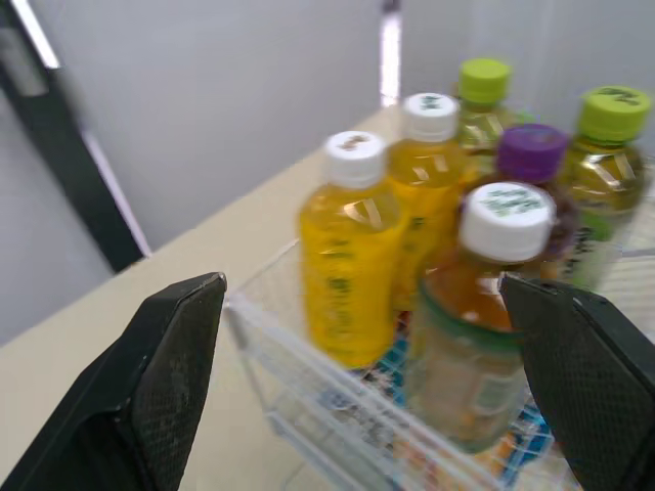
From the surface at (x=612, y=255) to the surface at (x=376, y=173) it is 6.8 inches.
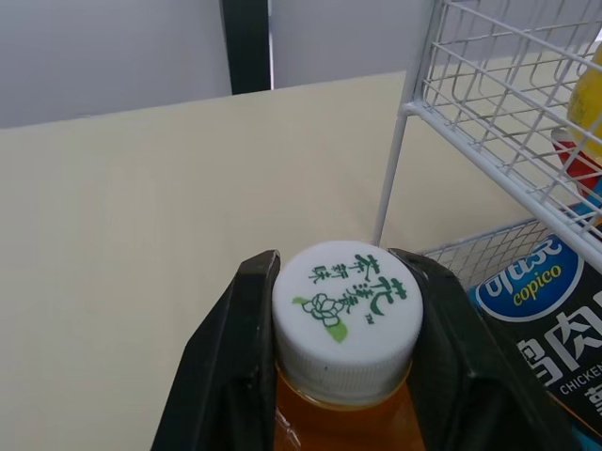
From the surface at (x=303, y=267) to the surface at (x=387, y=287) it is 0.7 inches.
